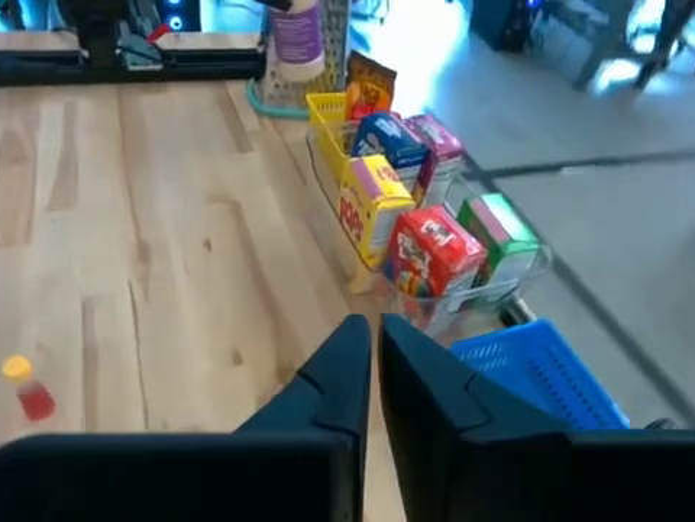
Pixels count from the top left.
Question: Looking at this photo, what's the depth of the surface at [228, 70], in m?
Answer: About 0.767 m.

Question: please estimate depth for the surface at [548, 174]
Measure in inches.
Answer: About 93.5 in.

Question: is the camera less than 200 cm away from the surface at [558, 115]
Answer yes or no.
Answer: No.

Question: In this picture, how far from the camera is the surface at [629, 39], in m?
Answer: About 3.251 m.

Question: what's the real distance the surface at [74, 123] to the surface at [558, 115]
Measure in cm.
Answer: About 286.1 cm.

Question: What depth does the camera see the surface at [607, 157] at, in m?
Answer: About 2.608 m.

